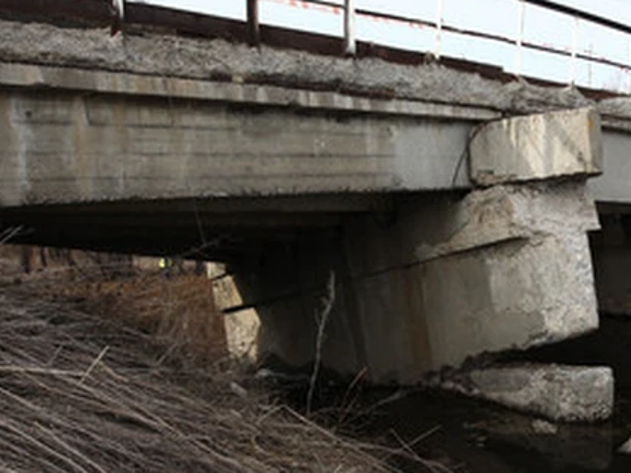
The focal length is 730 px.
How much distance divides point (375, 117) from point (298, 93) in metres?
0.97

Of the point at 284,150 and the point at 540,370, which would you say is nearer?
the point at 284,150

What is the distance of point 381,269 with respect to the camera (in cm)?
854

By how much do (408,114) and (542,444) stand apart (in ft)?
11.3

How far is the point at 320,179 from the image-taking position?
644cm

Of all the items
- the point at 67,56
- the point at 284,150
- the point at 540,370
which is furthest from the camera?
the point at 540,370

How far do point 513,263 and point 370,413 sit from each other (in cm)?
218

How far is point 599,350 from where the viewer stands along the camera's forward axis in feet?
36.9

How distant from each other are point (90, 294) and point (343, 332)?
13.5 ft

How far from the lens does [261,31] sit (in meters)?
6.16

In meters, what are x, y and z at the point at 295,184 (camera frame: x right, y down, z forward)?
(-0.14, -0.43, 6.28)

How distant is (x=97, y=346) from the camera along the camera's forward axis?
438 cm

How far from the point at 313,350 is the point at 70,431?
662 centimetres

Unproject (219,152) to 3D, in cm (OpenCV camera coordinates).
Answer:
(-70, -64, 585)

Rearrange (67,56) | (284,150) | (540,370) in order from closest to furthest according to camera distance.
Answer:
(67,56) < (284,150) < (540,370)

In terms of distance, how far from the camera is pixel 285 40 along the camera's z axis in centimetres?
628

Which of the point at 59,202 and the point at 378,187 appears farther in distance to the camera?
the point at 378,187

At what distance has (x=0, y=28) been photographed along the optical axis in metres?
4.88

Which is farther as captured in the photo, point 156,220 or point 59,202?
point 156,220

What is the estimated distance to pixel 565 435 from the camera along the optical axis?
6.87 meters

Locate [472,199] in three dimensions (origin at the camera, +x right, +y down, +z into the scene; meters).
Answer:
(1.67, -0.39, 7.53)

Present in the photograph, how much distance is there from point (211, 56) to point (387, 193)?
236 centimetres

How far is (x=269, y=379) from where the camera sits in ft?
32.5
